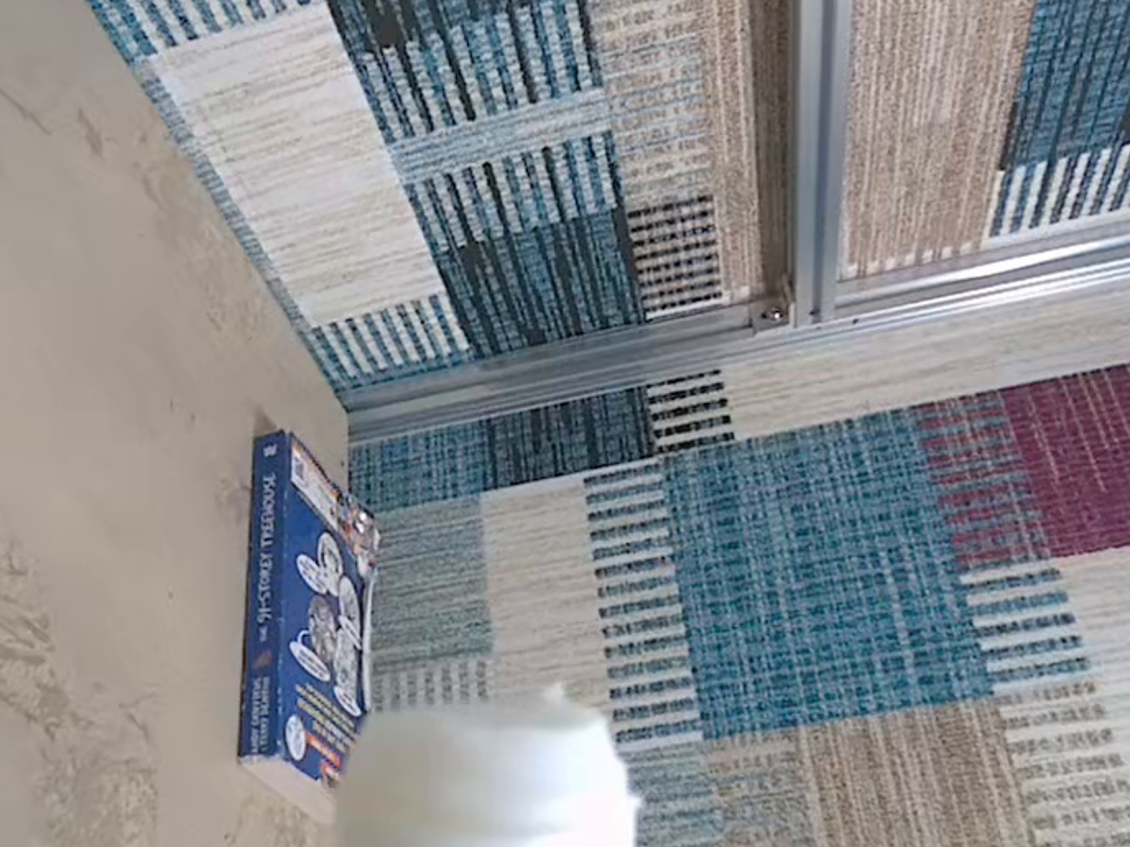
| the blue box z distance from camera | 0.670 meters |
